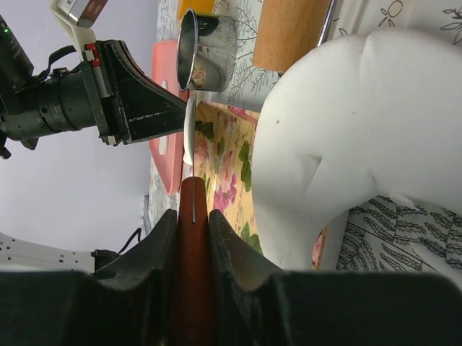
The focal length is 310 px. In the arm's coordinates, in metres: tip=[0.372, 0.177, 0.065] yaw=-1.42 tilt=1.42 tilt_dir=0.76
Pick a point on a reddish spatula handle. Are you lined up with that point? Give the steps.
Reddish spatula handle: pixel (193, 245)
Where the gripper would land if lowered straight down: (256, 213)
Offset right in the picture ≈ 0.030 m (as if seen from straight overhead; perspective puts the point's pixel left of the landing spot)
Offset up in the picture ≈ -0.010 m
Picture right, in the arm's axes = (cos(yaw), sin(yaw)) = (cos(-1.42), sin(-1.42)) = (0.150, -0.989)
Picture up, in the arm's axes = (-sin(yaw), cos(yaw)) = (0.989, 0.150)
Move = offset right · picture right + offset up · picture up = 0.030 · (0.150, -0.989) + (-0.010) · (0.989, 0.150) = (-0.005, -0.031) m
New position = tip + move = (0.372, 0.177) + (-0.005, -0.031) = (0.367, 0.146) m
Length of the move = √((-0.005)² + (-0.031)²) = 0.031 m
Lined up (within 0.02 m)? 0.031 ≥ 0.02, so no
